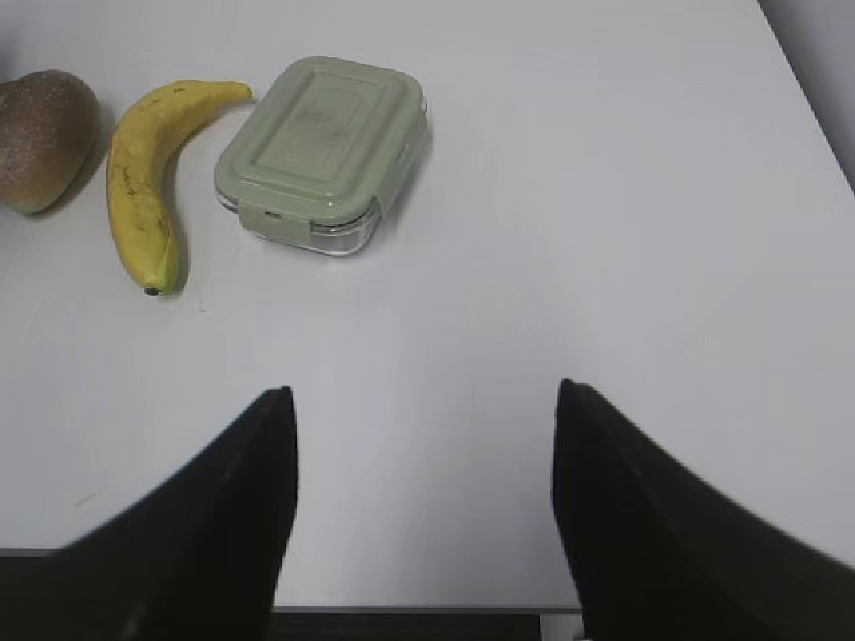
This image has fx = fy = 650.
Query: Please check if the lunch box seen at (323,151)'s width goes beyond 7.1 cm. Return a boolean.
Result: True
